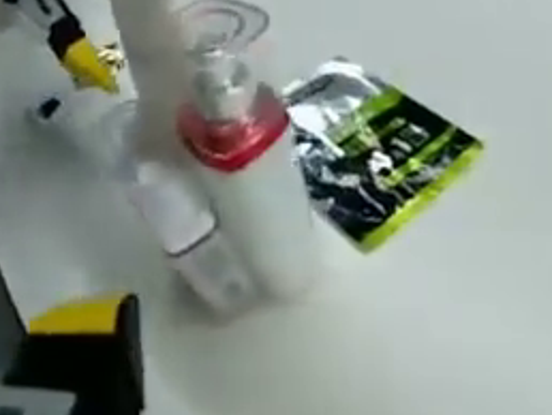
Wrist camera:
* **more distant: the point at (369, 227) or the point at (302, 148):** the point at (302, 148)
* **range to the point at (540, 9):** 37.3 cm
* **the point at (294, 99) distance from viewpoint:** 35.5 cm
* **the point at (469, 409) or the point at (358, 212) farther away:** the point at (358, 212)
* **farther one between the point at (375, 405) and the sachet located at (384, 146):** the sachet located at (384, 146)
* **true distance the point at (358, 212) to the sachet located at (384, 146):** 5.8 cm
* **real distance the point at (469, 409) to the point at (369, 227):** 12.6 cm
